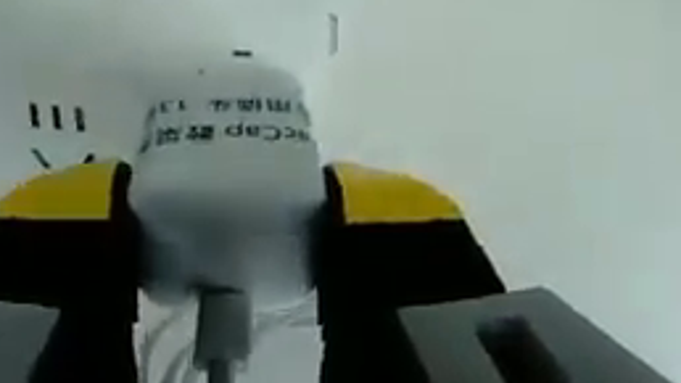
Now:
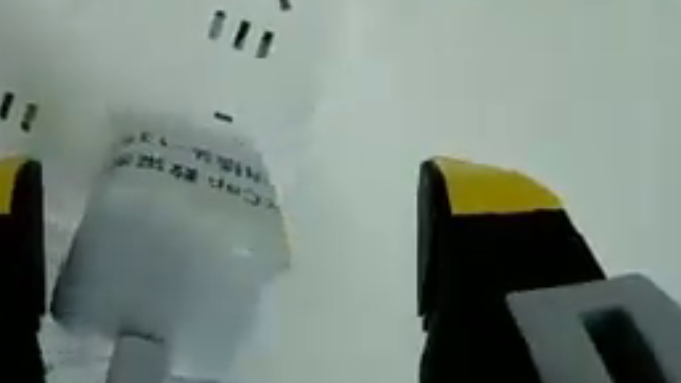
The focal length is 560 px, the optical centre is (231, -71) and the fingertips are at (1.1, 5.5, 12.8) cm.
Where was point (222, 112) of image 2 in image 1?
[238, 49]
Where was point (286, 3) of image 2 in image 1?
out of view
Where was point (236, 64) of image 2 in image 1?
out of view
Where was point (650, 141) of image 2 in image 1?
out of view
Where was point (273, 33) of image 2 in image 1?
out of view
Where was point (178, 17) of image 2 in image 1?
out of view
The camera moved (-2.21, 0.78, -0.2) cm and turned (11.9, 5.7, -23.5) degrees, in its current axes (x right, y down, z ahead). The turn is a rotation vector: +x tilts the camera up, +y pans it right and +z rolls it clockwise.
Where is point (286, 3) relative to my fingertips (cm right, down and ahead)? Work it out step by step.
Match in image 1: out of view, so can't triangulate
Depth ≈ 14.2 cm
Right of the camera = (x - centre x) × depth / focal length = (286 - 231) × 14.2 / 560 = 1.4 cm
Down from the camera = (y - centre y) × depth / focal length = (3 - (-71)) × 14.2 / 560 = 1.9 cm
Offset = (right, down, depth) - fingertips = (1.4, 1.9, 14.2) - (1.1, 5.5, 12.8) = (0.3, -3.6, 1.4) cm
Between the fingers? no
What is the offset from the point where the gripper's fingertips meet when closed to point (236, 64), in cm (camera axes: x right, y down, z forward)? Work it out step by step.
Match in image 1: out of view, so can't triangulate
Depth ≈ 13.4 cm
Right of the camera = (x - centre x) × depth / focal length = (236 - 231) × 13.4 / 560 = 0.1 cm
Down from the camera = (y - centre y) × depth / focal length = (64 - (-71)) × 13.4 / 560 = 3.2 cm
Offset = (right, down, depth) - fingertips = (0.1, 3.2, 13.4) - (1.1, 5.5, 12.8) = (-1.0, -2.3, 0.6) cm
Between the fingers? no
